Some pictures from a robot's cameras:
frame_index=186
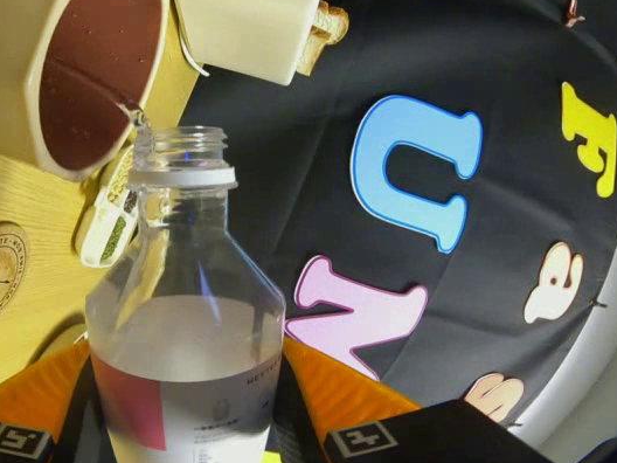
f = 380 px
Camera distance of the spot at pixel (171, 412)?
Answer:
The spot at pixel (171, 412) lies at roughly 0.091 metres from the camera.
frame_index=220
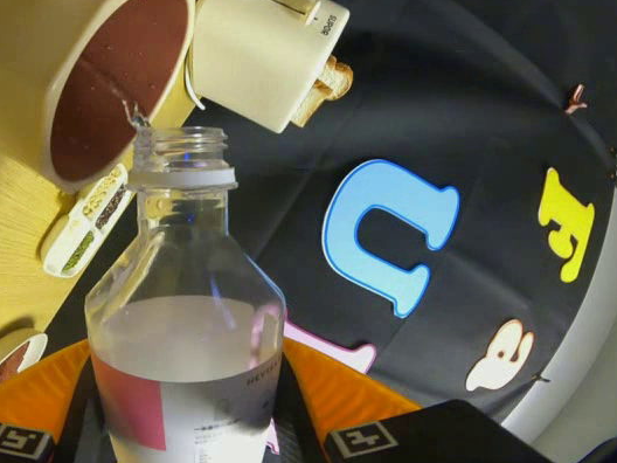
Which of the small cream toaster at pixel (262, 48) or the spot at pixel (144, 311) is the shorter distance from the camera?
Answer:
Of the small cream toaster at pixel (262, 48) and the spot at pixel (144, 311), the camera is closer to the spot at pixel (144, 311).
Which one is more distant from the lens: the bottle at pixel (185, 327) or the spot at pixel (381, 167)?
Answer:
Between the spot at pixel (381, 167) and the bottle at pixel (185, 327), the one that lies farther from the camera is the spot at pixel (381, 167).
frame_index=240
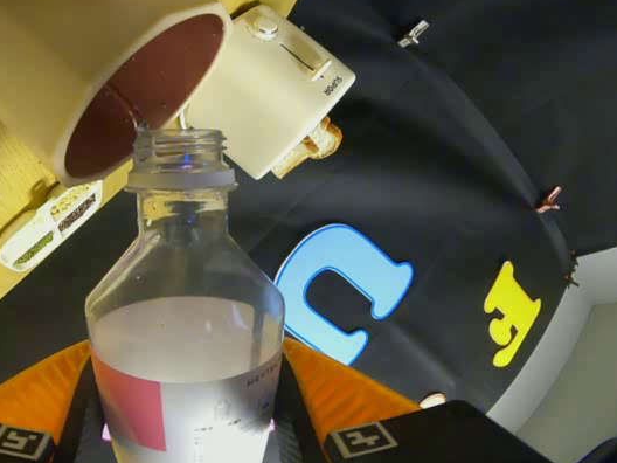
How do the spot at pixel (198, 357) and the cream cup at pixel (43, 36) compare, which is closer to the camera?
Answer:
Measured from the camera, the closer of the spot at pixel (198, 357) and the cream cup at pixel (43, 36) is the cream cup at pixel (43, 36).
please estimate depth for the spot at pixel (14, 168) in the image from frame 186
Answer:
The picture puts the spot at pixel (14, 168) in the image from frame 186 at a depth of 0.179 metres.
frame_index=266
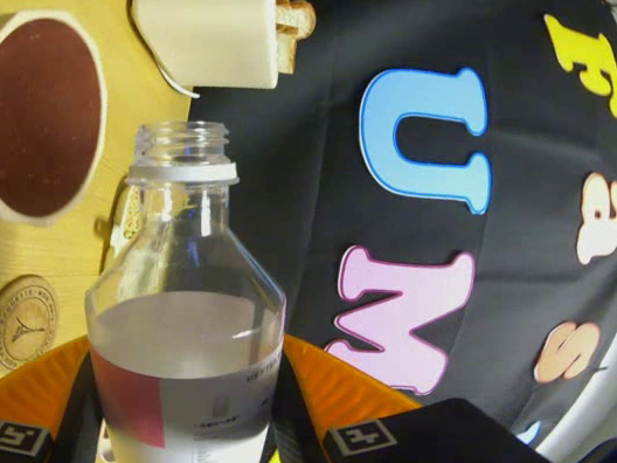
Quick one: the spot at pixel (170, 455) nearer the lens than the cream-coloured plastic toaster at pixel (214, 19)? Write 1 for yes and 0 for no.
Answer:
1
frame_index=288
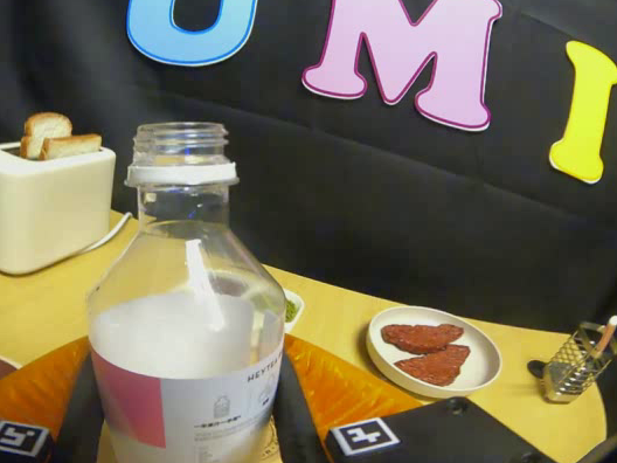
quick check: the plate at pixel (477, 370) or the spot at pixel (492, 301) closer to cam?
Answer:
Between the plate at pixel (477, 370) and the spot at pixel (492, 301), the lens is nearest to the plate at pixel (477, 370).
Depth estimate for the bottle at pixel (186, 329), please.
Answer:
Along the camera's viewing axis, the bottle at pixel (186, 329) is 0.092 metres out.
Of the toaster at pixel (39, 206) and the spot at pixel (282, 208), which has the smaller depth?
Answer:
Weighing the toaster at pixel (39, 206) against the spot at pixel (282, 208) for camera distance, the nearer is the toaster at pixel (39, 206).
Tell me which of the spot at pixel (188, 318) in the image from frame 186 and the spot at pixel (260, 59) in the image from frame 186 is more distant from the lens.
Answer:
Looking at the spot at pixel (188, 318) in the image from frame 186 and the spot at pixel (260, 59) in the image from frame 186, the one further back is the spot at pixel (260, 59) in the image from frame 186.
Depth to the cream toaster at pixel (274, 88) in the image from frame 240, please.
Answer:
From where the picture was taken, the cream toaster at pixel (274, 88) in the image from frame 240 is about 0.383 metres away.
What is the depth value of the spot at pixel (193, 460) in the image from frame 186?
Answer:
The spot at pixel (193, 460) in the image from frame 186 appears at a camera distance of 0.099 metres.
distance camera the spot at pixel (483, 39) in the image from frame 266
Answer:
From the lens, the spot at pixel (483, 39) in the image from frame 266 is about 0.762 metres away.
